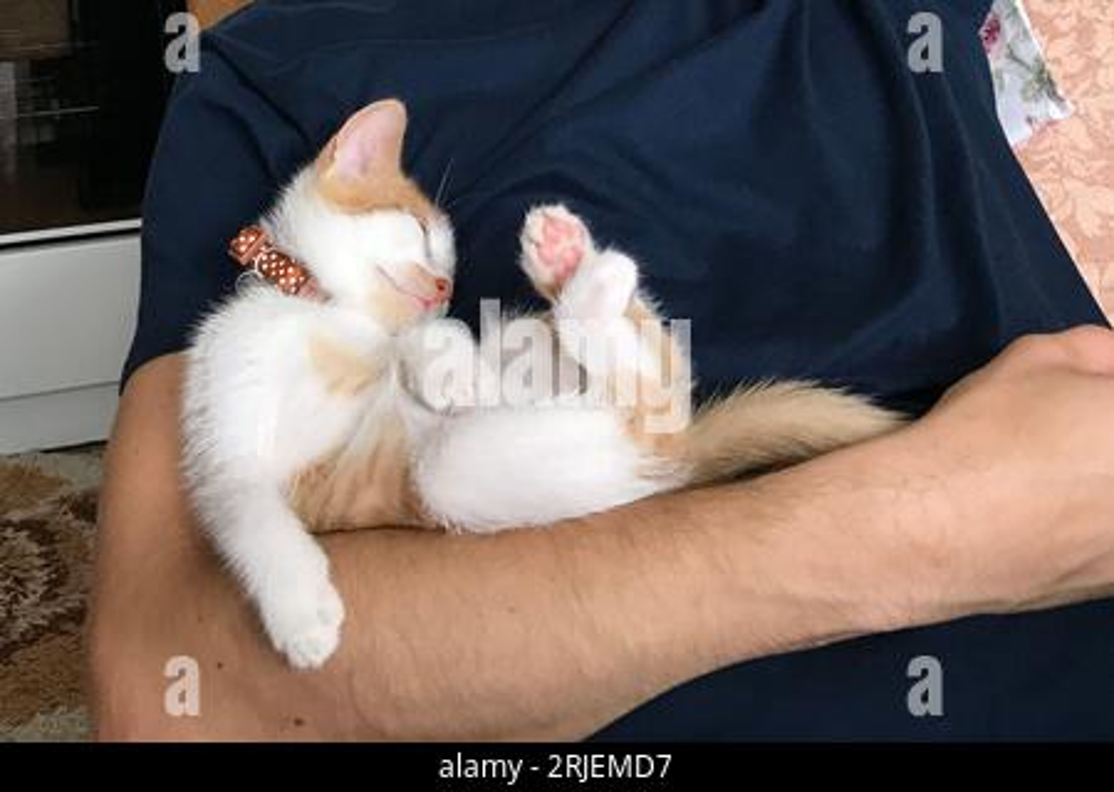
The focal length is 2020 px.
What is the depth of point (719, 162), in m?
0.68
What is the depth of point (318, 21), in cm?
72.9
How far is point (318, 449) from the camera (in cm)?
64.1
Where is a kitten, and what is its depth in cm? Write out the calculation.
Position in the image: (441, 451)
Opposite edges: (184, 397), (892, 417)
Span in the image = sqrt((892 - 184)^2 + (417 - 397)^2) = 708 px
True span: about 22.0 cm
Depth = focal length * true span / span in the image = 2020 * 22.0 / 708 = 62.8 cm
